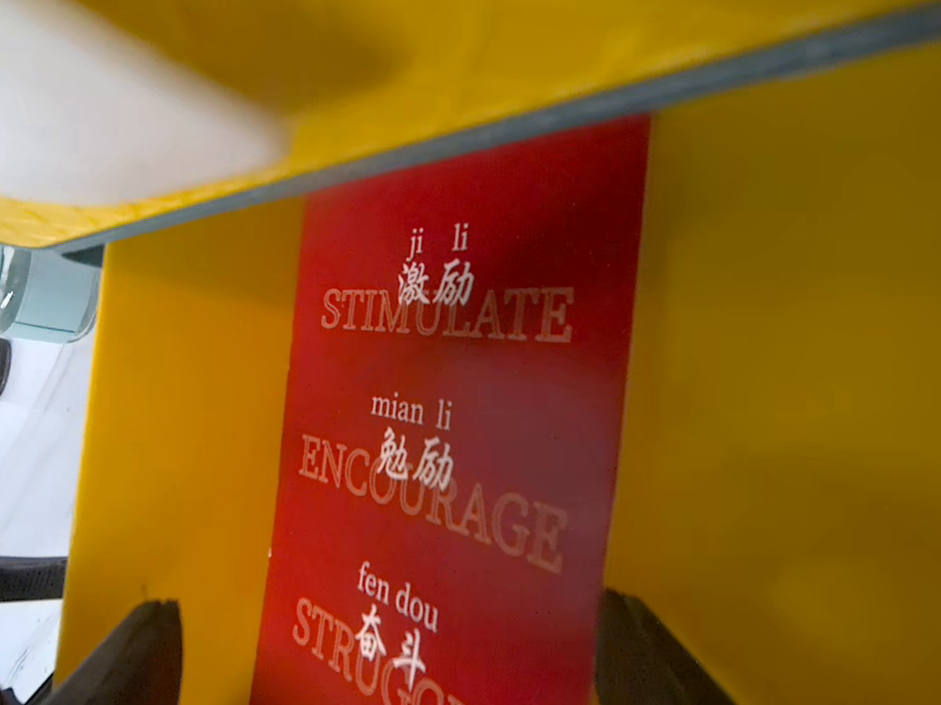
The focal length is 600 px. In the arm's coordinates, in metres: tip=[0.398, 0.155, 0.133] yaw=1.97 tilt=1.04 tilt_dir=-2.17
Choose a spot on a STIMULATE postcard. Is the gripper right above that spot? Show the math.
STIMULATE postcard: at (457, 452)
Spot straight below the gripper: (498, 613)
Error right in the image ≈ -0.006 m
Error up in the image ≈ 0.029 m
Image right, in the arm's axes = (cos(yaw), sin(yaw)) = (cos(1.97), sin(1.97)) = (-0.389, 0.921)
Image up, in the arm's axes = (-sin(yaw), cos(yaw)) = (-0.921, -0.389)
Move = error right × image right + error up × image up = -0.006 × (-0.389, 0.921) + 0.029 × (-0.921, -0.389) = (-0.024, -0.017) m
Target = tip + move = (0.398, 0.155) + (-0.024, -0.017) = (0.374, 0.138) m
Distance to move = √((-0.024)² + (-0.017)²) = 0.029 m
Lined up (within 0.02 m)? 0.029 ≥ 0.02, so no
